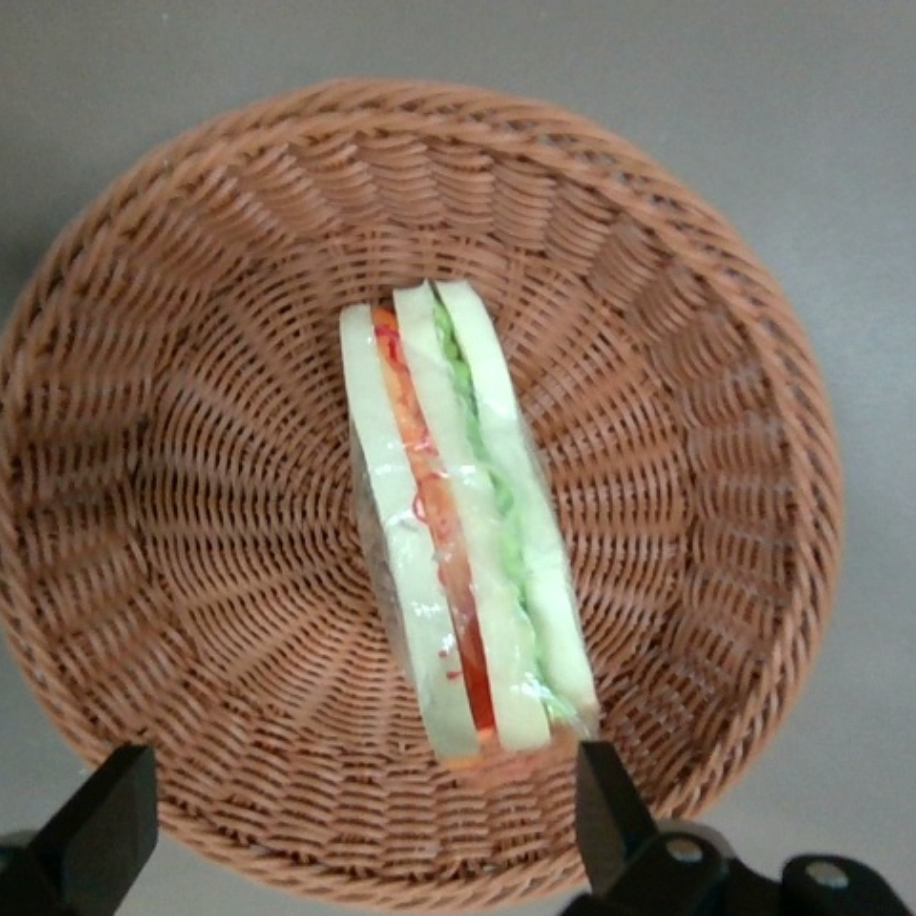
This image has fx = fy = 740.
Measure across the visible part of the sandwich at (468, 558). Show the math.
Physical span ~ 14.3 cm
Edges: (397, 290), (521, 752)
Span in pixels = sqrt((521 - 397)**2 + (752 - 290)**2) = 478 px
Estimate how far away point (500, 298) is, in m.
0.264
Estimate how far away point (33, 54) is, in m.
0.266
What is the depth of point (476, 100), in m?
0.214
